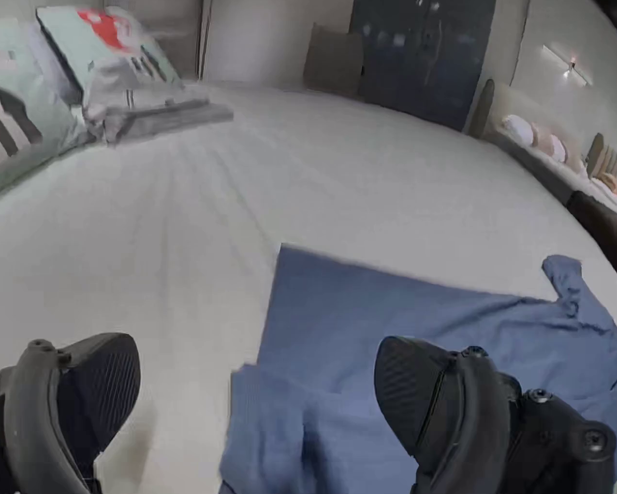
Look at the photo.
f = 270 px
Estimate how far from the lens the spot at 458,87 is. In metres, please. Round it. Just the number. 2.26
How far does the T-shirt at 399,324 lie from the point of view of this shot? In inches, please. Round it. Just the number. 10
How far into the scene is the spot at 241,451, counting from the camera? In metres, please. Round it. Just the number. 0.15
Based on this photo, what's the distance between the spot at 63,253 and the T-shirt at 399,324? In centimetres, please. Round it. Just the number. 35
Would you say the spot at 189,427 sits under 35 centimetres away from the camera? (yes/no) Yes
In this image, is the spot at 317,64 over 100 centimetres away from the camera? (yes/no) Yes
